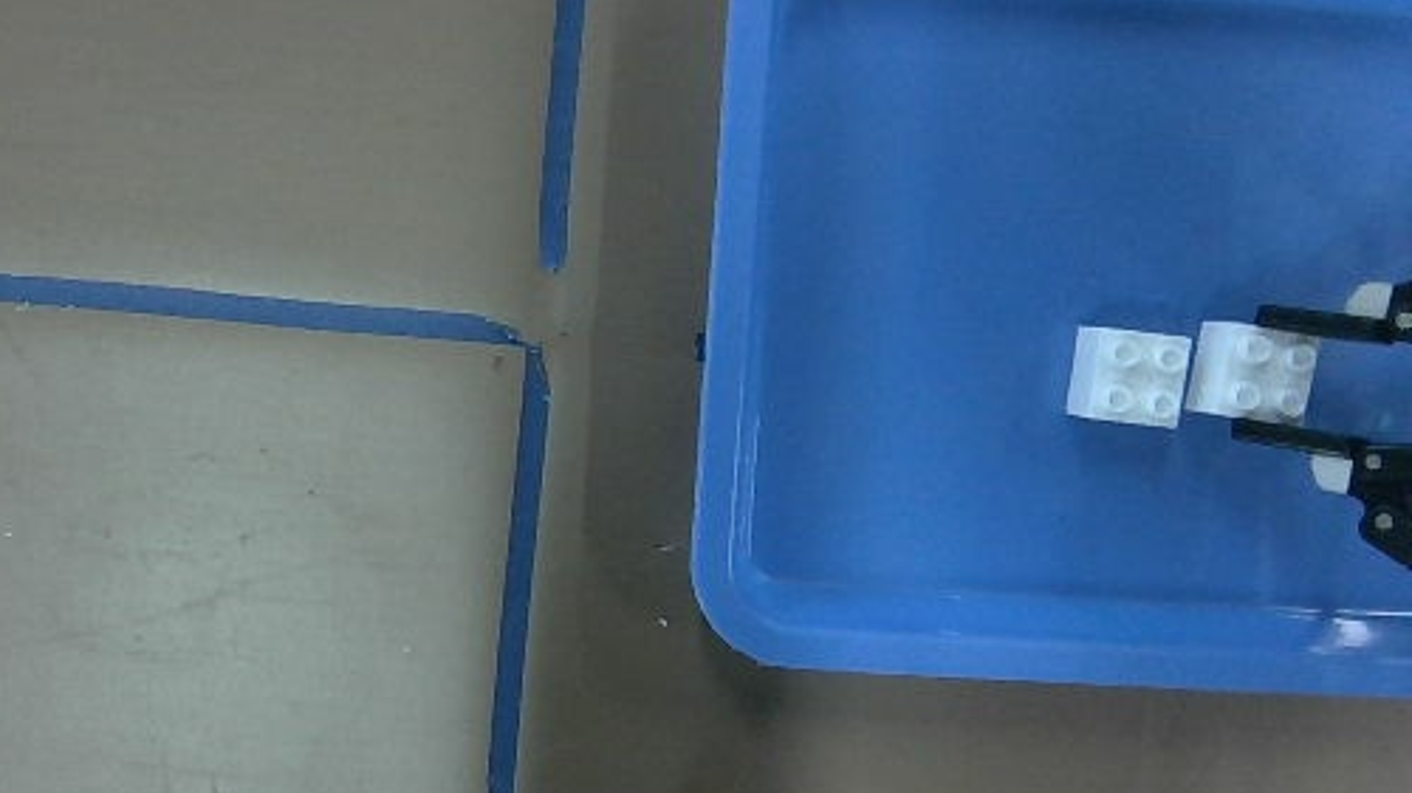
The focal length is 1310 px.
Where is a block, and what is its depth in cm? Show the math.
Position in the image: (1125, 373)
Opposite edges: (1074, 369), (1183, 384)
Span in pixels = √((1183 − 1074)² + (384 − 369)²) = 110 px
Physical span ≈ 3.6 cm
Distance = focal length × physical span / span in pixels = 1310 × 3.6 / 110 = 42.9 cm
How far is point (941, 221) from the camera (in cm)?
46.9
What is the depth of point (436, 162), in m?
0.47
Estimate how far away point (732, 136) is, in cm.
43.6
